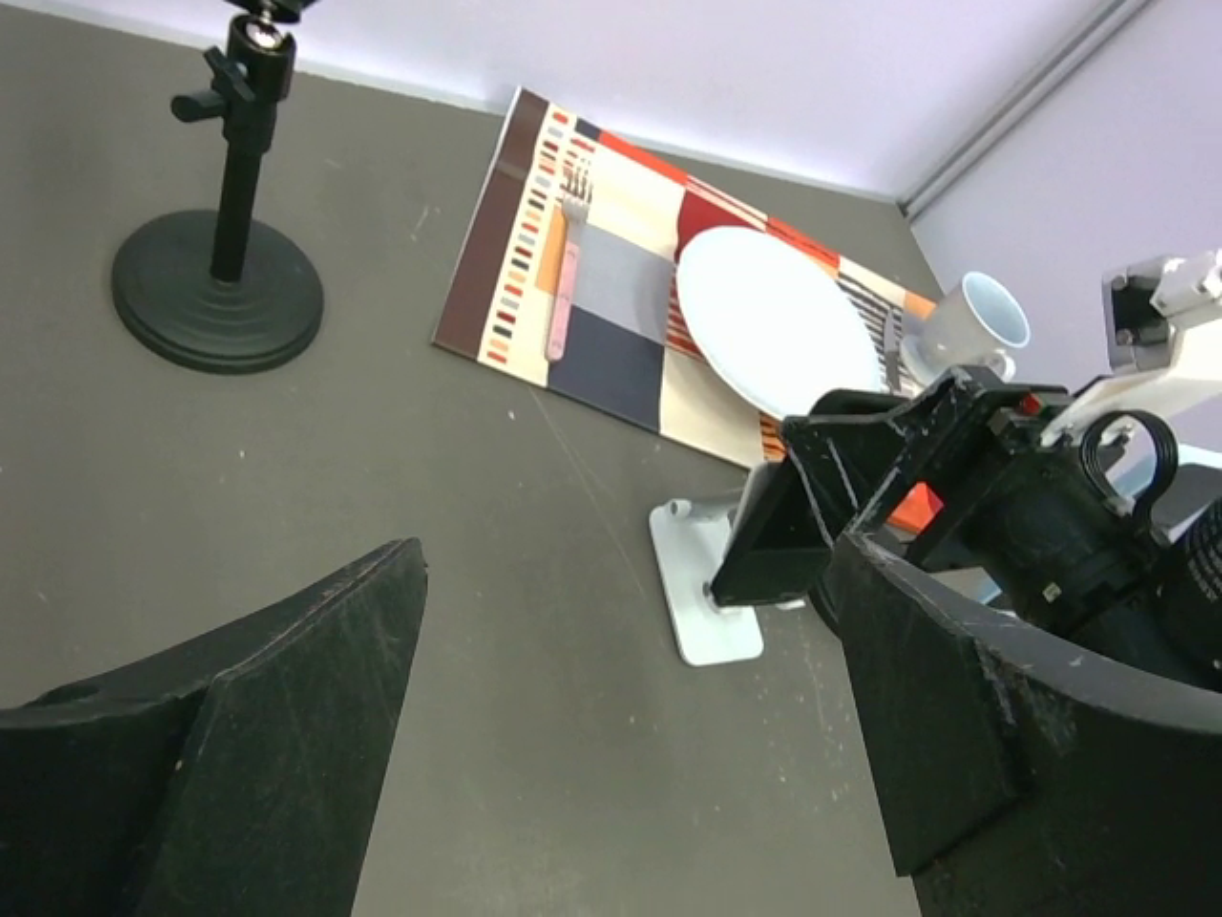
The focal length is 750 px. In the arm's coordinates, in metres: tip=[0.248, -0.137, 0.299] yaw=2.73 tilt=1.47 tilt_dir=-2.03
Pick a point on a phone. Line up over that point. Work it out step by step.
Phone: pixel (770, 539)
Going straight down, the gripper lands at: (361, 785)
Gap right in the picture ≈ 0.181 m
Gap up in the picture ≈ 0.128 m
Picture right, in the arm's axes = (cos(yaw), sin(yaw)) = (cos(2.73), sin(2.73)) = (-0.916, 0.400)
Picture up, in the arm's axes = (-sin(yaw), cos(yaw)) = (-0.400, -0.916)
Move = gap right × picture right + gap up × picture up = 0.181 × (-0.916, 0.400) + 0.128 × (-0.400, -0.916) = (-0.217, -0.045) m
Target = tip + move = (0.248, -0.137) + (-0.217, -0.045) = (0.031, -0.182) m
Length of the move = √((-0.217)² + (-0.045)²) = 0.222 m
Lined up before the move (within 0.02 m)? 0.222 ≥ 0.02, so no
